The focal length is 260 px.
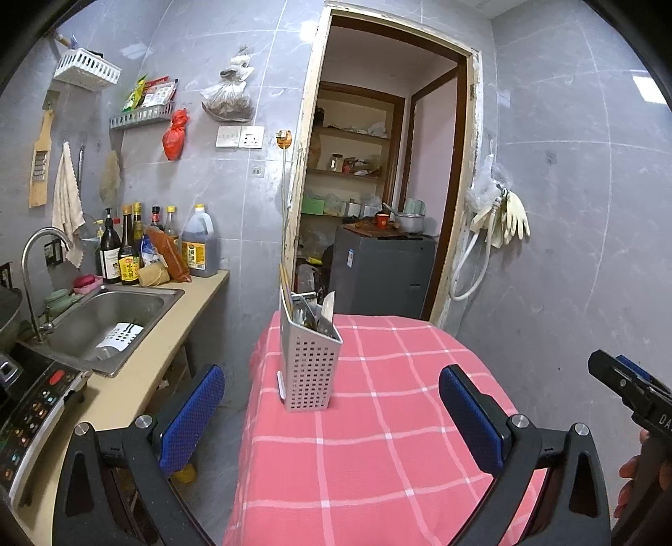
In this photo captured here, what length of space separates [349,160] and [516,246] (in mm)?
1679

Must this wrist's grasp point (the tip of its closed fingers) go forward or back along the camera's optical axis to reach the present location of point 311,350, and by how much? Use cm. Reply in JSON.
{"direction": "forward", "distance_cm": 20.6}

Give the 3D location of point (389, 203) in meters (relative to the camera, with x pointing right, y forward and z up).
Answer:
(0.488, 2.085, 0.762)

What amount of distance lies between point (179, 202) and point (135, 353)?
0.632 metres

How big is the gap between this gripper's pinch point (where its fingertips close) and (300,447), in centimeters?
25.4

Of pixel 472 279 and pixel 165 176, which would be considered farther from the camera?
pixel 472 279

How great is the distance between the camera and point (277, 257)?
0.947 meters

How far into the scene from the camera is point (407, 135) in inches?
72.30

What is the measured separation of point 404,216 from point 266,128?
3.288 feet

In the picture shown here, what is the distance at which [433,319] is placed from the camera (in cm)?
118.7

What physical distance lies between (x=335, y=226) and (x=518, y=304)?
167.5cm

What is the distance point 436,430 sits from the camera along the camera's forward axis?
1.148 feet

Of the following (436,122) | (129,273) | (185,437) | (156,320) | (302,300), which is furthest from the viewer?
(436,122)

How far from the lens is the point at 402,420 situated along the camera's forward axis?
37.4 cm

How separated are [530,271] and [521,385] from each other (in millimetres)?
420

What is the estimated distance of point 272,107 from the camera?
2.388ft

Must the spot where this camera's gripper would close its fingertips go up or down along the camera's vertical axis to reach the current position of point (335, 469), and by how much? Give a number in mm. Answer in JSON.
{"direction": "down", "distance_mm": 192}

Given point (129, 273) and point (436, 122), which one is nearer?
point (129, 273)

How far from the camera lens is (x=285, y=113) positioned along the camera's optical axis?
747 millimetres

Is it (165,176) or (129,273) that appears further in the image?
(165,176)

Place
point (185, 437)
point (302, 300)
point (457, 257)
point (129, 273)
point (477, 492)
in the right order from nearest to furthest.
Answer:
point (185, 437)
point (477, 492)
point (302, 300)
point (129, 273)
point (457, 257)

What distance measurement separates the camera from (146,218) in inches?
31.25

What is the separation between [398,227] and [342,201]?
838 mm

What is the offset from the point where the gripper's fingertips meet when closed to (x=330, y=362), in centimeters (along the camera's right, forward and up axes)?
(-0.2, 22.3, -6.3)

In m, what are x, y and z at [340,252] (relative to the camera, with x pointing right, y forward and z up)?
(0.056, 1.631, 0.254)

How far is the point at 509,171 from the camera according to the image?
800mm

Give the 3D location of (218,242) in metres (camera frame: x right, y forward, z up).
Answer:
(-0.421, 0.886, 0.188)
